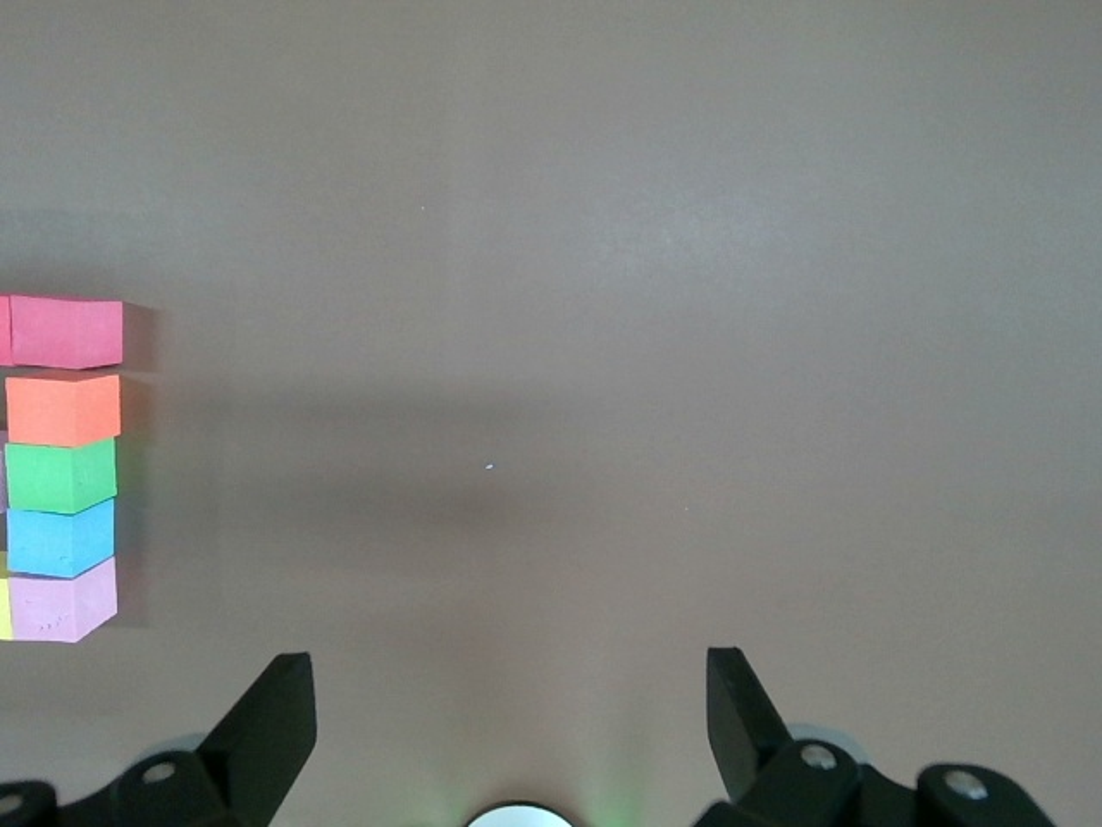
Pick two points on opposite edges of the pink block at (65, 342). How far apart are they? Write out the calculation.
Real size ~ 6.0 cm
Edge pixels: (64, 368), (67, 299)
Apparent size = sqrt((67 - 64)**2 + (368 - 299)**2) = 69 px
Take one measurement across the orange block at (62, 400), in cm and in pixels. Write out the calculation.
Real size ~ 6.6 cm
Edge pixels: (62, 371), (62, 445)
Apparent size = 445 - 371 = 74 px
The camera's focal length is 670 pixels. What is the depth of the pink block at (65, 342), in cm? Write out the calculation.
Distance = focal length * real size / apparent size = 670 * 6.0 / 69 = 58.3 cm
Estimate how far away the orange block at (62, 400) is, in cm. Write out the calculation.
Distance = focal length * real size / apparent size = 670 * 6.6 / 74 = 59.8 cm
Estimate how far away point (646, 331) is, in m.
0.622
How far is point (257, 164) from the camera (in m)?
0.603
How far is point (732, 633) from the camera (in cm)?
67.5
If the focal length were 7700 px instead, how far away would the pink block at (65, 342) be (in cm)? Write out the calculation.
Distance = focal length * real size / apparent size = 7700 * 6.0 / 69 = 669.6 cm
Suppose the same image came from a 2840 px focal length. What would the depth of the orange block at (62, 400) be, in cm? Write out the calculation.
Distance = focal length * real size / apparent size = 2840 * 6.6 / 74 = 253.3 cm
